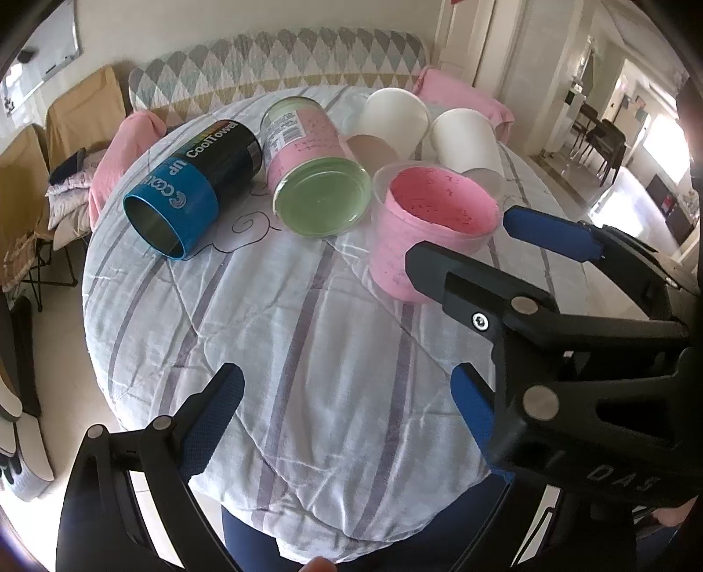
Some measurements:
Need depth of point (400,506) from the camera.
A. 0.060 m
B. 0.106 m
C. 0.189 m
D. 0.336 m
B.
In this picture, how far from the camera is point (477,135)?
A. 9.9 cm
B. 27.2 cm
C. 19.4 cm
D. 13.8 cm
C.
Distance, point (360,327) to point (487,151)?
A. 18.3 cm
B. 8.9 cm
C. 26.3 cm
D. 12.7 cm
A.
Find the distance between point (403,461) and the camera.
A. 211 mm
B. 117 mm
B.
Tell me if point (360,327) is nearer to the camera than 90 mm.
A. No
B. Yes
A.
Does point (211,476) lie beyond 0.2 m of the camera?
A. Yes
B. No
B.
